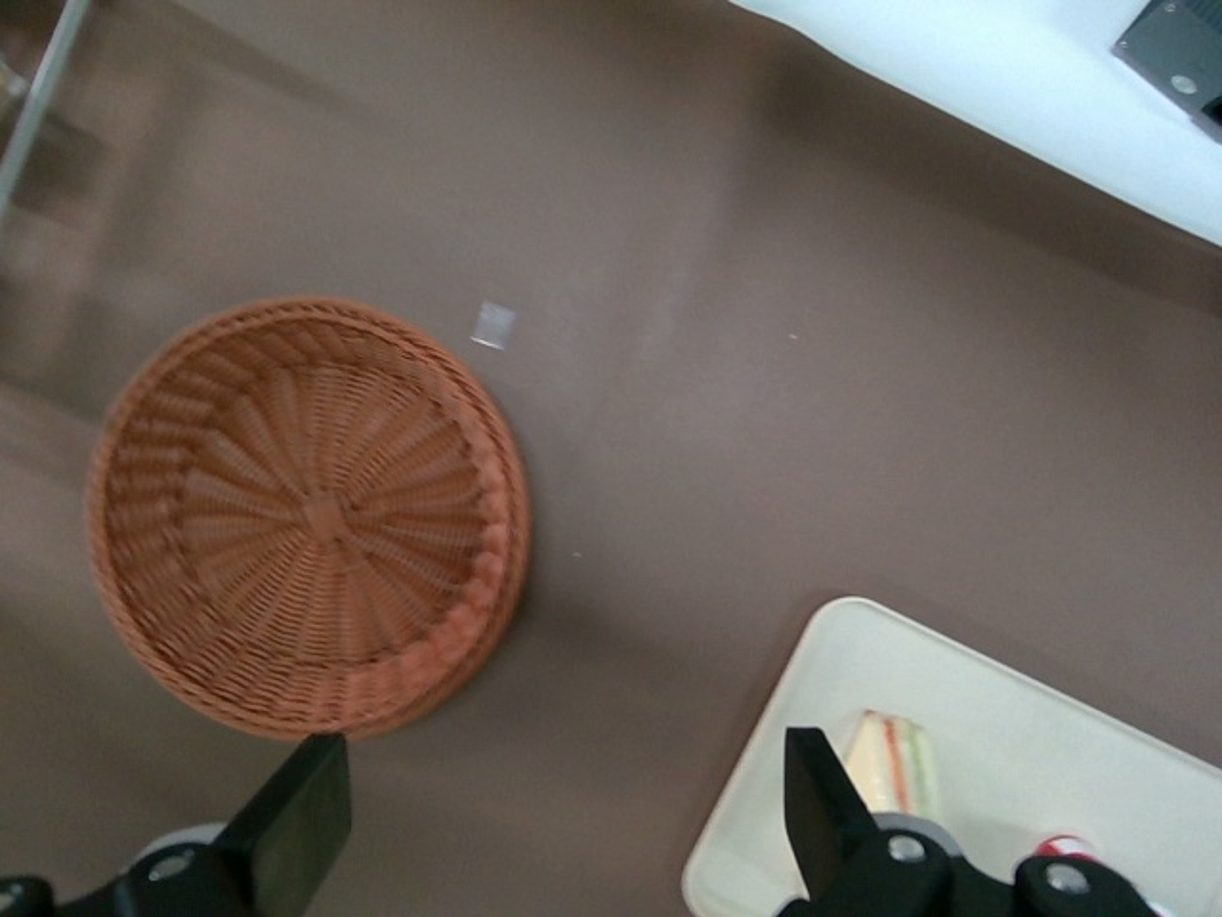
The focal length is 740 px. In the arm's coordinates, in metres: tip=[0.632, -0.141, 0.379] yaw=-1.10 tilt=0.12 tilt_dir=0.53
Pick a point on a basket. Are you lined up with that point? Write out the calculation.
Basket: pixel (306, 516)
Where the gripper would land: (601, 517)
Error right in the picture ≈ -0.212 m
Error up in the picture ≈ 0.004 m
Picture right, in the arm's axes = (cos(yaw), sin(yaw)) = (cos(-1.10), sin(-1.10)) = (0.454, -0.891)
Picture up, in the arm's axes = (-sin(yaw), cos(yaw)) = (0.891, 0.454)
Move = error right · picture right + error up · picture up = -0.212 · (0.454, -0.891) + 0.004 · (0.891, 0.454) = (-0.093, 0.191) m
Goal = tip + move = (0.632, -0.141) + (-0.093, 0.191) = (0.539, 0.050) m
Length of the move = √((-0.093)² + 0.191²) = 0.212 m
Lined up (within 0.02 m)? 0.212 ≥ 0.02, so no
